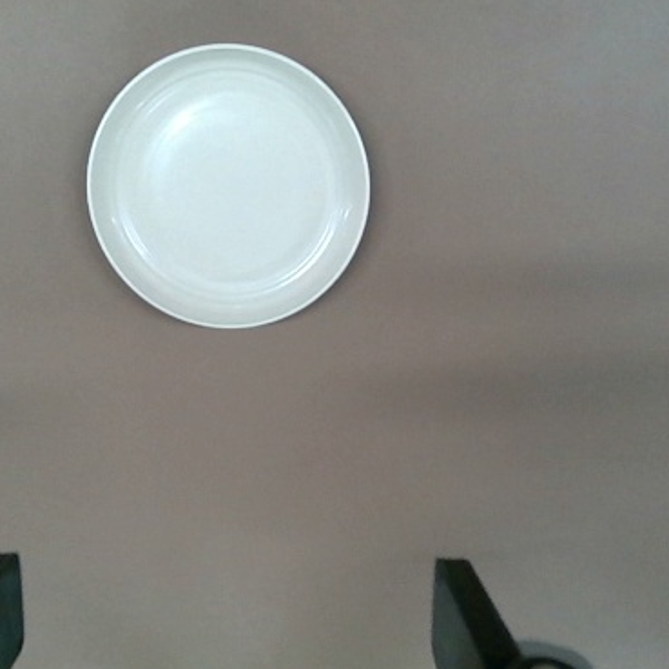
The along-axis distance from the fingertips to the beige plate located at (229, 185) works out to 14.3 inches.
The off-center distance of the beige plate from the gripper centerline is 0.9 inches to the left.
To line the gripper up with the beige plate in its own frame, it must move 4.5 inches up.
